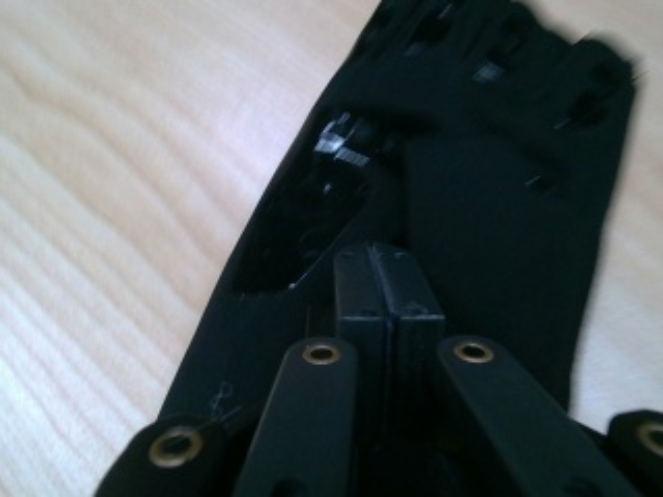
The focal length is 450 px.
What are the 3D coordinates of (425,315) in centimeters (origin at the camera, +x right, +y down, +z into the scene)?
(1.6, 1.1, 7.6)

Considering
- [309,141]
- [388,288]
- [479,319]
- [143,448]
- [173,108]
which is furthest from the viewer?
[173,108]

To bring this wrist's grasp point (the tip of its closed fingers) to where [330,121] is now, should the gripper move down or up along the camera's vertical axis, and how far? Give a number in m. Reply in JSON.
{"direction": "up", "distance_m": 0.046}

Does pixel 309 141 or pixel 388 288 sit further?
pixel 309 141

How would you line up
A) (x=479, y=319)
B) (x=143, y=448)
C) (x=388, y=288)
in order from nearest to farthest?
1. (x=143, y=448)
2. (x=388, y=288)
3. (x=479, y=319)

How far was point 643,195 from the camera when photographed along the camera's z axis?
0.145 metres

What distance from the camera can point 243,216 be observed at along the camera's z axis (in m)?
0.141

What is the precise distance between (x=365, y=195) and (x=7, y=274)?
0.109m

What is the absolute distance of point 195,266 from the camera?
0.441 ft

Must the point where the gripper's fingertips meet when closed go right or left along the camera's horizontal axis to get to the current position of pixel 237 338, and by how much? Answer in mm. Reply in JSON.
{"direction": "left", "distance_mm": 31}

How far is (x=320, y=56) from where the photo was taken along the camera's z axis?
0.169m

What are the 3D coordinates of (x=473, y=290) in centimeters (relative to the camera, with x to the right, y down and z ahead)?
(3.5, 1.0, 11.1)

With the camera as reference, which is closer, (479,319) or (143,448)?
(143,448)

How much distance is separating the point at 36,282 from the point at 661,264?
0.615ft

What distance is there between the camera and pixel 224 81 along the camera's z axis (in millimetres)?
164

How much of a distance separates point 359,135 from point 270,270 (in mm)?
51

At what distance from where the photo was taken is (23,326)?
12.7 centimetres

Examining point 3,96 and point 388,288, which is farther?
point 3,96

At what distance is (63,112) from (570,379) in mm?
179

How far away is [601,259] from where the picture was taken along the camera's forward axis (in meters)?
0.128

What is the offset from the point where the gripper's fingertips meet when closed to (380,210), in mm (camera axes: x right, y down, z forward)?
(4, -17, 12)

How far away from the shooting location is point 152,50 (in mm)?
170

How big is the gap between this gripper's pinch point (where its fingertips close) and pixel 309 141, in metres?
0.049

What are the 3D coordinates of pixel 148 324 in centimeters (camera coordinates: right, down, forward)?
(-5.2, 2.1, 12.7)

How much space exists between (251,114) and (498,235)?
0.092m

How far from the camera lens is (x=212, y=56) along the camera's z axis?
169 millimetres

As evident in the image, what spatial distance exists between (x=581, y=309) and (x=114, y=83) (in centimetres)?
16.9
